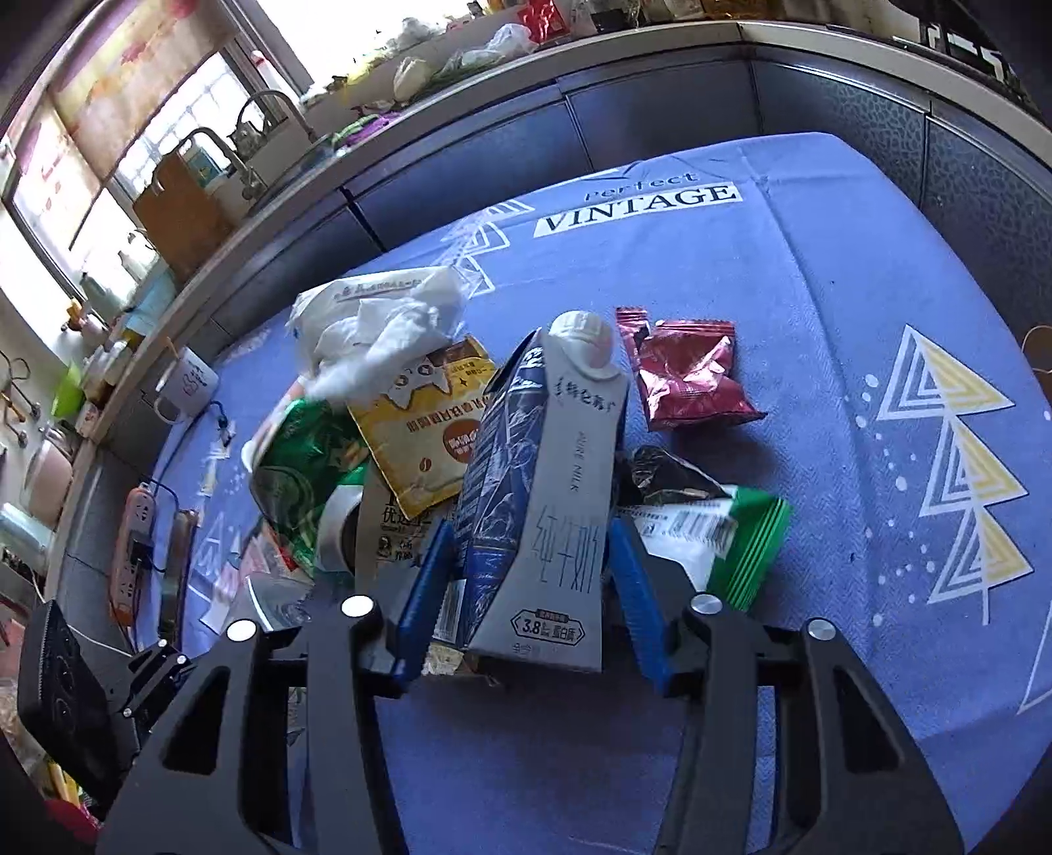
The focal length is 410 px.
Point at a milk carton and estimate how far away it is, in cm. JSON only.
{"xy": [534, 497], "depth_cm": 11.2}
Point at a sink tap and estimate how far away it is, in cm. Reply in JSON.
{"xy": [254, 188], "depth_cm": 69.9}
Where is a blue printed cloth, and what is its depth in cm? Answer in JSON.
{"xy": [871, 331], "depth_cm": 14.6}
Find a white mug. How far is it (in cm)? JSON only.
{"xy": [188, 384], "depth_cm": 44.8}
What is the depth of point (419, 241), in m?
0.409
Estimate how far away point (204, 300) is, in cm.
56.4
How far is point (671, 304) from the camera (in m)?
0.209
